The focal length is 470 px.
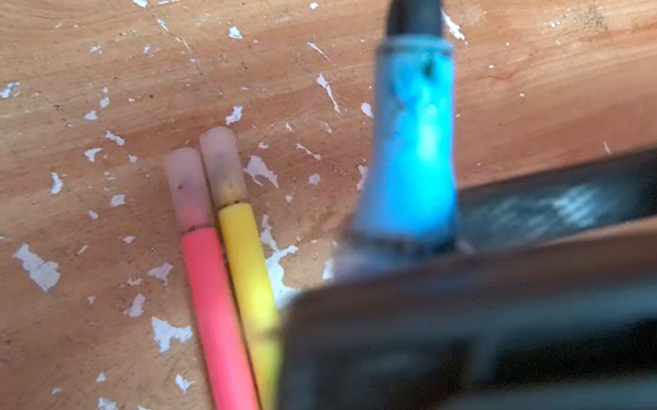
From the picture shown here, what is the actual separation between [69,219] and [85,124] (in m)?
0.041

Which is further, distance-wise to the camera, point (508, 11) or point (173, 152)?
point (508, 11)

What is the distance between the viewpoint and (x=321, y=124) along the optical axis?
0.829 ft

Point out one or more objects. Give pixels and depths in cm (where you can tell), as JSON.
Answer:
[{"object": "blue pen", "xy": [410, 159]}, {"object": "pink pen", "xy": [222, 346], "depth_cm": 20.1}, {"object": "clear cap", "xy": [222, 166]}]

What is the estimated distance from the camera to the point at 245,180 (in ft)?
0.771

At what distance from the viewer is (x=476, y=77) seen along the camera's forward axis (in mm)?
290

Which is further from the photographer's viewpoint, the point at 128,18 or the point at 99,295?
the point at 128,18

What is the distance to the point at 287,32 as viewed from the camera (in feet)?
0.859

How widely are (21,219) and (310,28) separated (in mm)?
162

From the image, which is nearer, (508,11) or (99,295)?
(99,295)

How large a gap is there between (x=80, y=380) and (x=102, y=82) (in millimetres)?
122

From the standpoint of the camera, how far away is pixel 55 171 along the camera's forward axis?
214 mm

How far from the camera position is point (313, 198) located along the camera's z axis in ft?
0.792

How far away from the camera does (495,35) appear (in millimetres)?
304

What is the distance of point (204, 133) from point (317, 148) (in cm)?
5.7

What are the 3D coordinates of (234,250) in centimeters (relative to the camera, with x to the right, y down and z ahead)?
(-4.0, 1.8, 21.4)

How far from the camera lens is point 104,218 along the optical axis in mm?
215

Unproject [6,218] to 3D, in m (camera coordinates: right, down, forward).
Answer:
(-0.127, 0.004, 0.206)
